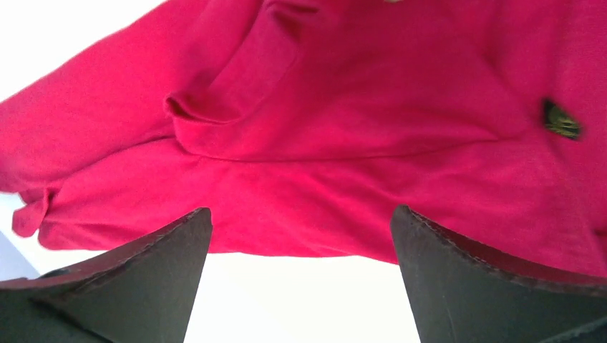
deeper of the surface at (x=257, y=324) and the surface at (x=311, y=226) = the surface at (x=257, y=324)
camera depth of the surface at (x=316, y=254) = 25.7 cm
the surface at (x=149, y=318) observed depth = 8.8 cm
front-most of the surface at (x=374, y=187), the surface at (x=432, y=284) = the surface at (x=432, y=284)
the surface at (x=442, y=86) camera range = 16.1 cm
